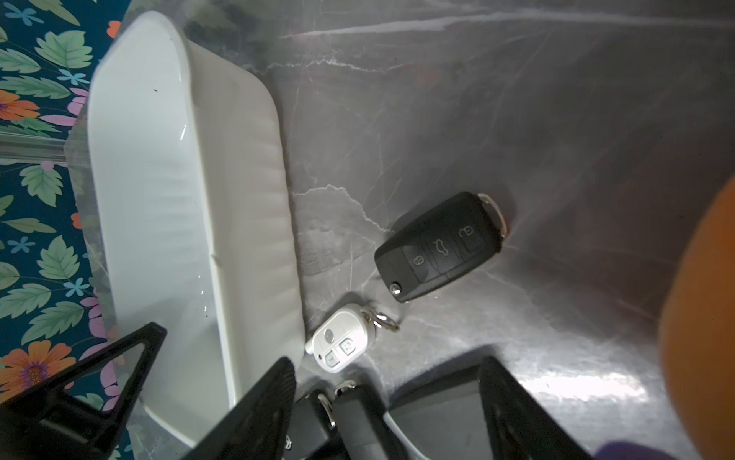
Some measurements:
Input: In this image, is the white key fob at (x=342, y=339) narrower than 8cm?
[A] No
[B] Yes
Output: B
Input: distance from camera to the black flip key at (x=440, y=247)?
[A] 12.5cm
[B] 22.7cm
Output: A
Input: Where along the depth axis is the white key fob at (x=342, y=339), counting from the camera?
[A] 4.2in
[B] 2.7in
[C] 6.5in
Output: C
